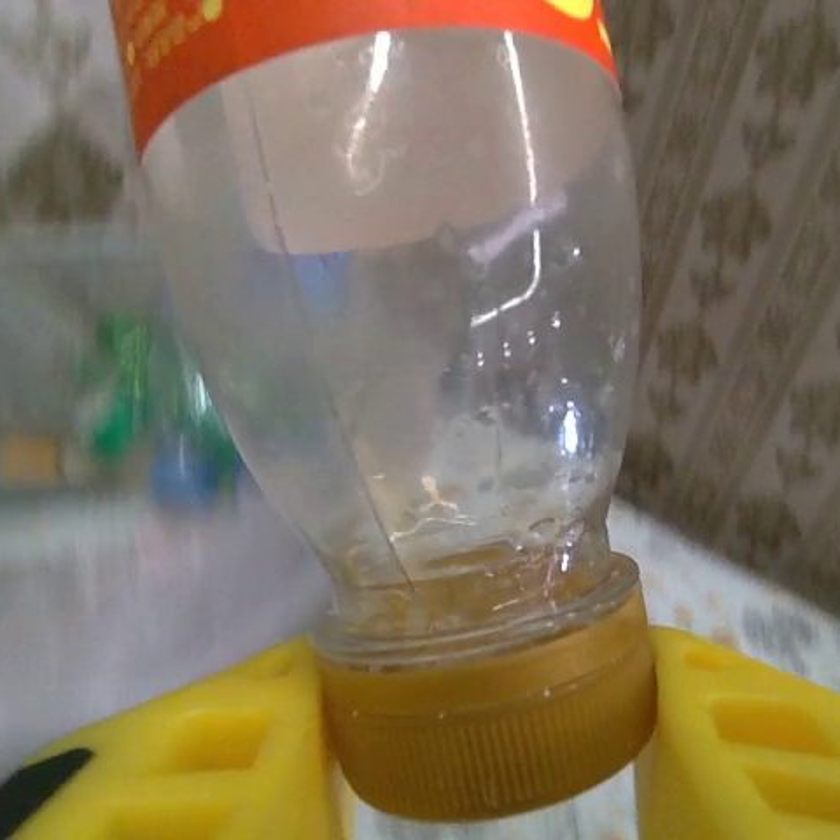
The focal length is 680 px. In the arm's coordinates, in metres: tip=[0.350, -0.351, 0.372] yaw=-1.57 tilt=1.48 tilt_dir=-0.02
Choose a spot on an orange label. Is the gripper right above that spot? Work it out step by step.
Orange label: at (181, 44)
Going straight down, the gripper lands at: (489, 670)
Offset right in the picture ≈ -0.043 m
Offset up in the picture ≈ 0.017 m
Picture right, in the arm's axes = (cos(yaw), sin(yaw)) = (cos(-1.57), sin(-1.57)) = (0.001, -1.000)
Picture up, in the arm's axes = (-sin(yaw), cos(yaw)) = (1.000, 0.001)
Move = offset right × picture right + offset up × picture up = -0.043 × (0.001, -1.000) + 0.017 × (1.000, 0.001) = (0.017, 0.043) m
New position = tip + move = (0.350, -0.351) + (0.017, 0.043) = (0.367, -0.308) m
Distance to move = √(0.017² + 0.043²) = 0.046 m
Lined up (within 0.02 m)? 0.046 ≥ 0.02, so no
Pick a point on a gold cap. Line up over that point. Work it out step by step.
Gold cap: at (508, 734)
Going straight down, the gripper lands at: (489, 670)
Offset right in the picture ≈ -0.001 m
Offset up in the picture ≈ -0.020 m
Picture right, in the arm's axes = (cos(yaw), sin(yaw)) = (cos(-1.57), sin(-1.57)) = (0.001, -1.000)
Picture up, in the arm's axes = (-sin(yaw), cos(yaw)) = (1.000, 0.001)
Move = offset right × picture right + offset up × picture up = -0.001 × (0.001, -1.000) + (-0.020) × (1.000, 0.001) = (-0.020, 0.001) m
New position = tip + move = (0.350, -0.351) + (-0.020, 0.001) = (0.330, -0.350) m
Distance to move = √((-0.020)² + 0.001²) = 0.02002 m
Already lined up (within 0.02 m)? 0.02002 ≥ 0.02, so no
